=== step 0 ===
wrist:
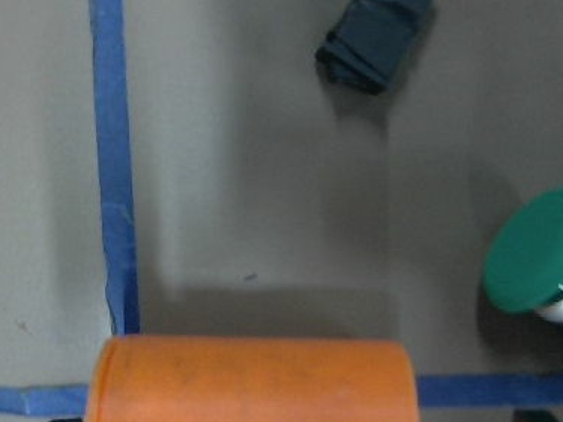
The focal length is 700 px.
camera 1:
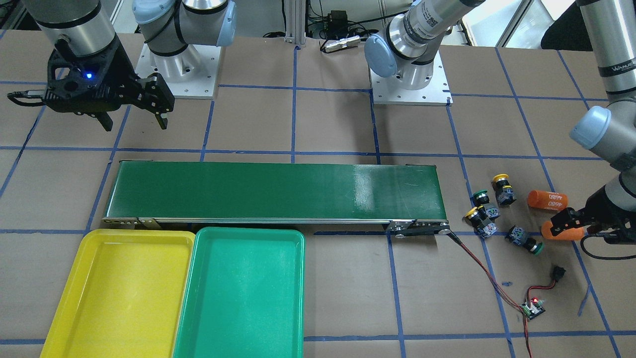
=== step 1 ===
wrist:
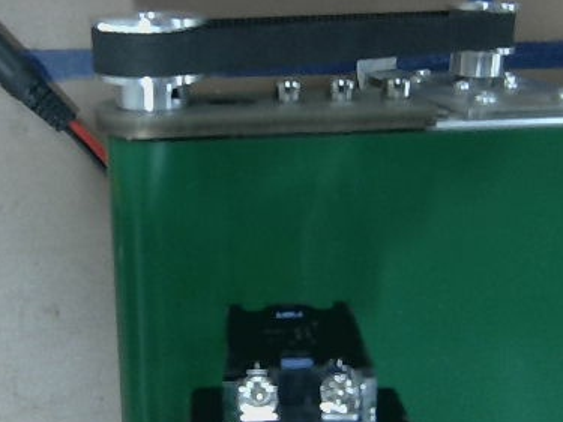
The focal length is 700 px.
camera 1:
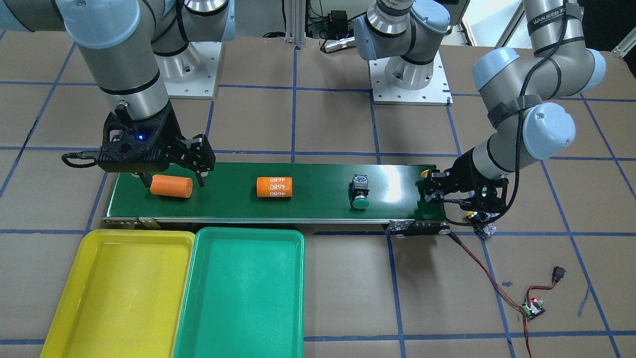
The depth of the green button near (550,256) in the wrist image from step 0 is 0.178m.
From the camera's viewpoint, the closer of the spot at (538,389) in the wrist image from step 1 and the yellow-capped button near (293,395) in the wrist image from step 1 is the yellow-capped button near (293,395) in the wrist image from step 1.
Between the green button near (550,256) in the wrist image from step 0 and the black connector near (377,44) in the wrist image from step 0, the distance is 0.070m.
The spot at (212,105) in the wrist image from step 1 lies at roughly 0.165m from the camera.
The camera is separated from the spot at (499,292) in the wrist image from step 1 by 0.199m.
